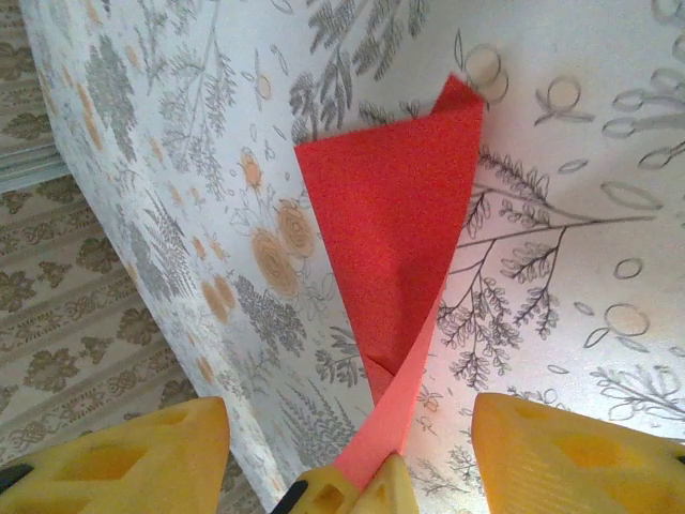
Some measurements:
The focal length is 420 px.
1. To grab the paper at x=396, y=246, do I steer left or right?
right
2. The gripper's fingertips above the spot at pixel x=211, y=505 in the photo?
yes
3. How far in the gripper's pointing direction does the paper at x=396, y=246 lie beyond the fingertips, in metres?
0.064 m
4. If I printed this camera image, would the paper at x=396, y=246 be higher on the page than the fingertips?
yes
